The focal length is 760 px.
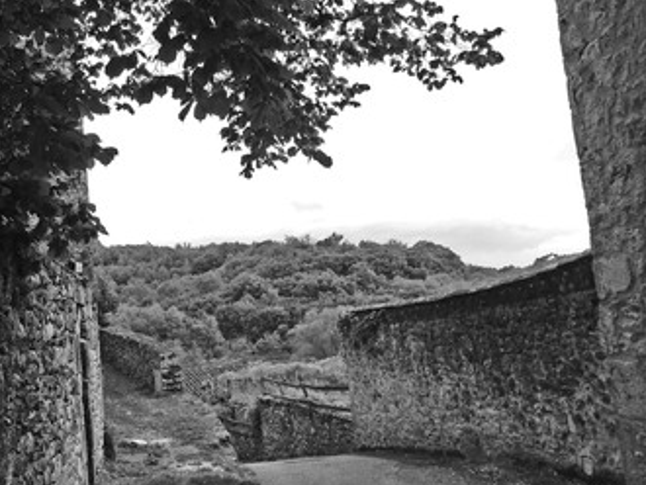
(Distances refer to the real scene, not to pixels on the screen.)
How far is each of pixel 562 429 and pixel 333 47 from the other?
513 centimetres

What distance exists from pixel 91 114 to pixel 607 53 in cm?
468

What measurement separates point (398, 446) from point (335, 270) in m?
32.5

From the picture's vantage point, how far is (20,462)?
4.71 meters

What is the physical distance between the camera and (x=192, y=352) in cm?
2850

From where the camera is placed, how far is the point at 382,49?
531 centimetres

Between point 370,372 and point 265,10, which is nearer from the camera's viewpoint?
point 265,10

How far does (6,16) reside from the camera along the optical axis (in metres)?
3.76

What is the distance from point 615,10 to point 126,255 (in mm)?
46861

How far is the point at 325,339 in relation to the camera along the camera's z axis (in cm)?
2989

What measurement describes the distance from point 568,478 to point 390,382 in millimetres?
4980

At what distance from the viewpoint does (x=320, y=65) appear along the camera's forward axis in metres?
5.49

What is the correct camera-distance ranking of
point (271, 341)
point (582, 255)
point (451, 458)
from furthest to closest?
point (271, 341), point (451, 458), point (582, 255)

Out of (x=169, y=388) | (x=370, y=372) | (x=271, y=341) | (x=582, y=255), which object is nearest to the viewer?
(x=582, y=255)

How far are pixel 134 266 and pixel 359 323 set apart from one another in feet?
117

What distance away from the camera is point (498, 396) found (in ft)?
31.9

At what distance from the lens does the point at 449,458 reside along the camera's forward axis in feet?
35.9

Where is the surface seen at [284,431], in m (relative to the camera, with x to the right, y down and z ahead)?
(-0.93, 4.48, 17.98)

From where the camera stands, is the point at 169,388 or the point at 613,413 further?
the point at 169,388

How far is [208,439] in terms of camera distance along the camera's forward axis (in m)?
11.8

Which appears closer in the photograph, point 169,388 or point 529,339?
point 529,339

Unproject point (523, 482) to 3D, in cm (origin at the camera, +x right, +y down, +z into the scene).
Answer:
(214, 259, 840)

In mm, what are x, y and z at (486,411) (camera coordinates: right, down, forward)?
(2094, 2195, 10050)
